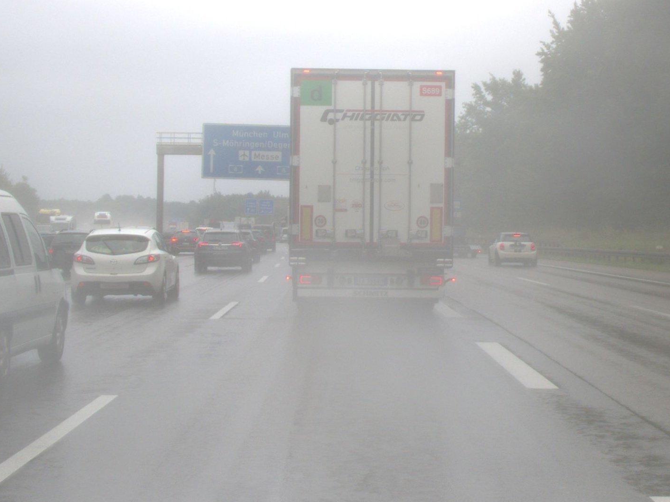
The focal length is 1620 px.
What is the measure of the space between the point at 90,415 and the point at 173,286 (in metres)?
17.4

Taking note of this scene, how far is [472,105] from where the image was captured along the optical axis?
25229 millimetres

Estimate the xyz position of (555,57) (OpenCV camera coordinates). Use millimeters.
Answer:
(3433, -2987, 25066)

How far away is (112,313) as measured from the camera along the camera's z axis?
98.6 feet

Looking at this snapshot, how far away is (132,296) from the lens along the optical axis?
30006 mm

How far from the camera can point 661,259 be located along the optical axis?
74.4 metres

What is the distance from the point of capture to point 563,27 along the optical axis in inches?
984

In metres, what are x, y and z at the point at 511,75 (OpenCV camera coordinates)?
(2.75, -2.73, 25.17)

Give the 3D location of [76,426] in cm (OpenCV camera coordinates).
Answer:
(-194, 131, 1220)

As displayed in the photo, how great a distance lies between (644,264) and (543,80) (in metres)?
50.1

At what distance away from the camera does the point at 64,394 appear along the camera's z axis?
13.9 metres

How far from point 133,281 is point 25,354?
14.6 m

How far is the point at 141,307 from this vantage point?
30.0m

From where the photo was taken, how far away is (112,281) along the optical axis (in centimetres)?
2996

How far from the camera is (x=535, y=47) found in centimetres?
2499
